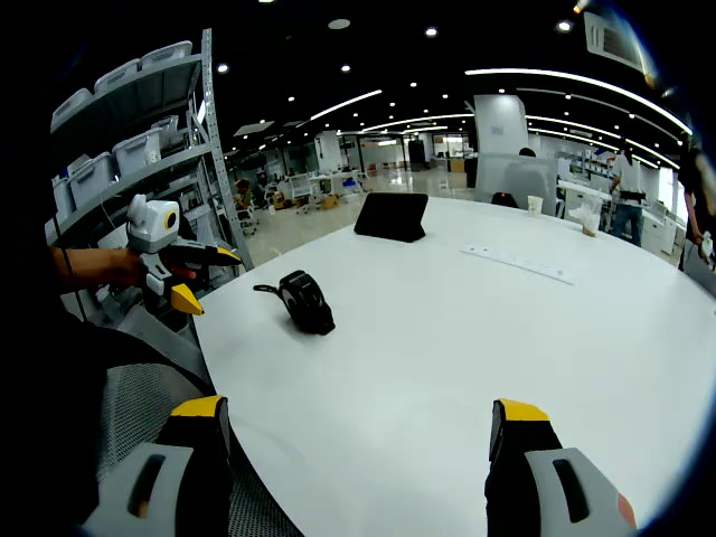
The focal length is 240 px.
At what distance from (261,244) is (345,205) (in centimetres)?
184.0

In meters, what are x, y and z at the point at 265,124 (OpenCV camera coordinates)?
(-2.135, -3.568, 4.094)

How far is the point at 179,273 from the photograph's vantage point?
0.958ft

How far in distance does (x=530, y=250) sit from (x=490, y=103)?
5516mm

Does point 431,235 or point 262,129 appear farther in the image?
point 262,129

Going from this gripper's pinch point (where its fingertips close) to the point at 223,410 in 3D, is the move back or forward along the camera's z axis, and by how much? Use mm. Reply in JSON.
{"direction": "back", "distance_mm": 38}

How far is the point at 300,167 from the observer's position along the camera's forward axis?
16.802 ft

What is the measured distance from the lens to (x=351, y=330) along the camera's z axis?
1.163 feet

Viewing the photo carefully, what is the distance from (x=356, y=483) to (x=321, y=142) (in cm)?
595.2

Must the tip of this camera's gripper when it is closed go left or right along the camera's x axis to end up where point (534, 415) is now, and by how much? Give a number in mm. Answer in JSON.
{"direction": "right", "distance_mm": 70}

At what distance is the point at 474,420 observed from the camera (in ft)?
0.650

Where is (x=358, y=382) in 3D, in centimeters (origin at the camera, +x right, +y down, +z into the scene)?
(-0.3, 11.9, 27.1)

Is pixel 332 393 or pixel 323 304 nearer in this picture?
pixel 332 393

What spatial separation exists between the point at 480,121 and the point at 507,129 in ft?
2.171

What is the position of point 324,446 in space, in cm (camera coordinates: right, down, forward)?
(-3.7, 16.7, 20.0)

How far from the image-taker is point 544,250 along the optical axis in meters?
0.491

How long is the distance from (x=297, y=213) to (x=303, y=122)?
2523 millimetres

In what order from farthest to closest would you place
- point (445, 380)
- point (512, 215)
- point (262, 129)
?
point (262, 129) → point (512, 215) → point (445, 380)

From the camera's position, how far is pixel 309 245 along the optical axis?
2.340 ft

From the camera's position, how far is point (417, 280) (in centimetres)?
45.1

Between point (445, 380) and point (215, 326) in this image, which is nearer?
point (445, 380)

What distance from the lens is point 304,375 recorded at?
0.289 metres

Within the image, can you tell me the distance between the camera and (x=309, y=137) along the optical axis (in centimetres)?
486.2

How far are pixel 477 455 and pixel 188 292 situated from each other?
1.206ft

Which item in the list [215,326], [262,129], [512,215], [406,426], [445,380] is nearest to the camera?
[406,426]

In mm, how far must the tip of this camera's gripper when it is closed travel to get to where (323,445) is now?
135

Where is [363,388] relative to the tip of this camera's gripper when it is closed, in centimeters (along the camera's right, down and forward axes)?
(-0.2, 6.2, 13.6)
